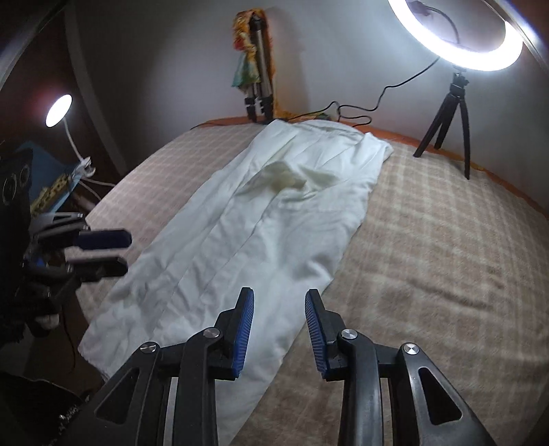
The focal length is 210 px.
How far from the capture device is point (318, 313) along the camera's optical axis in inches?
3.71

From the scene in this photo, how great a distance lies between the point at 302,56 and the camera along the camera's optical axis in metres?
0.384

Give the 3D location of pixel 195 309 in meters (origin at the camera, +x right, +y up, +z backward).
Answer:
(-0.077, -0.069, -0.186)

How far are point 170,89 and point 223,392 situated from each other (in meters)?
0.975

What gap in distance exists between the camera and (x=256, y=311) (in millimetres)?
187

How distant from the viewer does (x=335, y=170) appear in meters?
0.282

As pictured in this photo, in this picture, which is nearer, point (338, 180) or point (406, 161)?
point (338, 180)

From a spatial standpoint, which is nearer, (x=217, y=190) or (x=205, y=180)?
(x=217, y=190)

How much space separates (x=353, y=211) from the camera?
0.762 feet

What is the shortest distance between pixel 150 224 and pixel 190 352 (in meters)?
0.303

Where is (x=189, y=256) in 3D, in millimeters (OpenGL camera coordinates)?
(-98, -20, -227)

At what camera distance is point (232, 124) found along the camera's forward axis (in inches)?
21.98

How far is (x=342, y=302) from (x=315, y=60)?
0.538 meters

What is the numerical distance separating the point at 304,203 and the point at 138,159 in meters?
1.471

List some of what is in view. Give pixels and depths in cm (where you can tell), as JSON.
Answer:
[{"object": "white shirt", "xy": [274, 213], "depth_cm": 24.4}, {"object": "checked bed cover", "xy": [428, 240], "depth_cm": 21.1}, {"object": "lit ring light", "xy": [460, 34]}, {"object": "colourful cloth", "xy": [245, 71], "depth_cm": 40.9}, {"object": "desk lamp", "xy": [58, 109]}]

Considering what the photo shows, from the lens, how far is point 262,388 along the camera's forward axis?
5.59 inches

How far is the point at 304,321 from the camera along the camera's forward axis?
175 millimetres

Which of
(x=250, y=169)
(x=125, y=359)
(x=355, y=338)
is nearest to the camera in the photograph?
(x=355, y=338)
